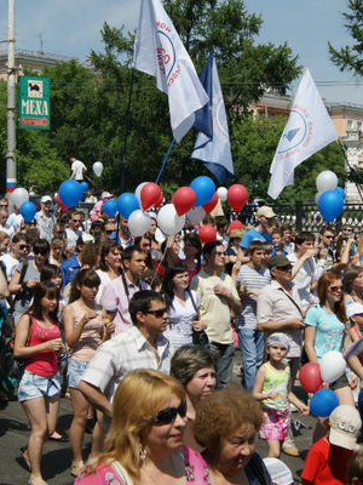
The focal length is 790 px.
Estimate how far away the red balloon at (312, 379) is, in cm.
571.1
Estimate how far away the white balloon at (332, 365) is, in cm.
562.5
